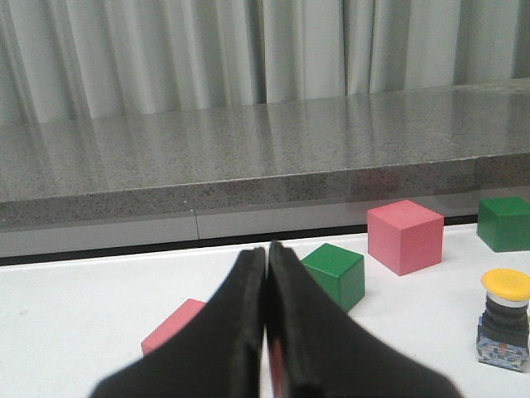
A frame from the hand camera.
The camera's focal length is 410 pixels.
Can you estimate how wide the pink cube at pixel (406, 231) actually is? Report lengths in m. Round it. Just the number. 0.08
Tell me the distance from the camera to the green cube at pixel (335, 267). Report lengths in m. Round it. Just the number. 0.40
